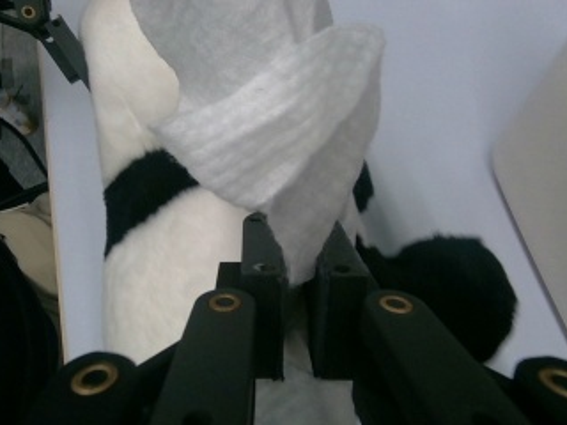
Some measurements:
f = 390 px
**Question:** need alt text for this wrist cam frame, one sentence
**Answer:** A black robot gripper pinches a white wipe above a black and white plush toy on a white table.

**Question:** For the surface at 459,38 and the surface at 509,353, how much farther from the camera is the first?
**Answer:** Approximately 8.9 cm.

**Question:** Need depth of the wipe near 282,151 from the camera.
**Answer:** Approximately 8.6 cm.

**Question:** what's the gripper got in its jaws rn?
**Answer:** a white textured wipe or tissue

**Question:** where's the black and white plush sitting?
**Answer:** It's lying on a white tabletop, under the gripper.

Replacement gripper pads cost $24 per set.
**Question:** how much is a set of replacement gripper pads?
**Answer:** A set costs $24.

